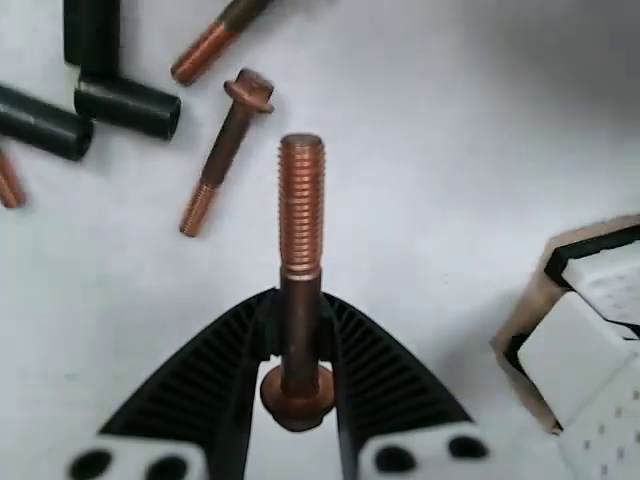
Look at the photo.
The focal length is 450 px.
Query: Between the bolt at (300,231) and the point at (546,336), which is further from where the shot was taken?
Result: The point at (546,336)
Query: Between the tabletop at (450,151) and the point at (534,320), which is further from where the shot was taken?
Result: The point at (534,320)
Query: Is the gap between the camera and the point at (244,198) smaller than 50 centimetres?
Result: Yep
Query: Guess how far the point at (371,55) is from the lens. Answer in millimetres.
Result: 177 millimetres
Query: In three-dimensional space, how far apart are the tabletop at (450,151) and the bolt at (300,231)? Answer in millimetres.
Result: 113 millimetres
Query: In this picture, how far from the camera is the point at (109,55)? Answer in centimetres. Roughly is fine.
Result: 16 centimetres
